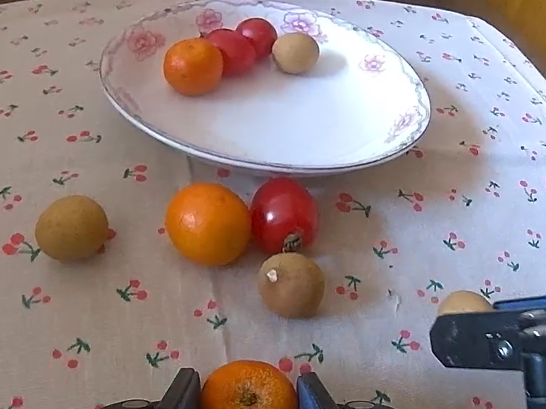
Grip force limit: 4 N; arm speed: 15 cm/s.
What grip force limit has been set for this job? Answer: The grip force limit is 4 N.
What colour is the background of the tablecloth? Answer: The tablecloth's background is off-white.
Measure the width of the red tomato @ x=285, y=214 from the image. A rough figure will do. Answer: roughly 28mm
From this vantage point, how far off is the red tomato @ x=285, y=214? A rough figure will do. Answer: Somewhere near 195mm.
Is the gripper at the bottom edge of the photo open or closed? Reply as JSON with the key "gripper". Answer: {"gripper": "open"}
Which lies at the greater depth: the small orange @ x=248, y=406 or the flowered white plate @ x=316, y=139? Answer: The flowered white plate sits farther back.
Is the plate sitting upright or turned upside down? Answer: The plate is sitting upright.
